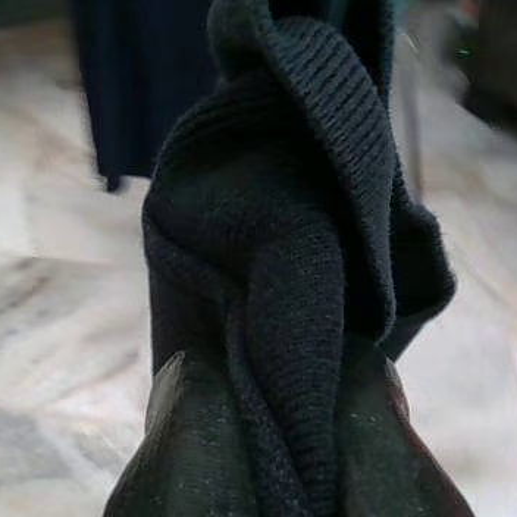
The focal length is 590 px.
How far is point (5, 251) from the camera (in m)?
1.068
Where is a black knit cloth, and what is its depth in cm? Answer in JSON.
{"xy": [290, 241], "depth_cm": 7.3}
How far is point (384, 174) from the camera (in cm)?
7.4
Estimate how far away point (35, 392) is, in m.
0.893
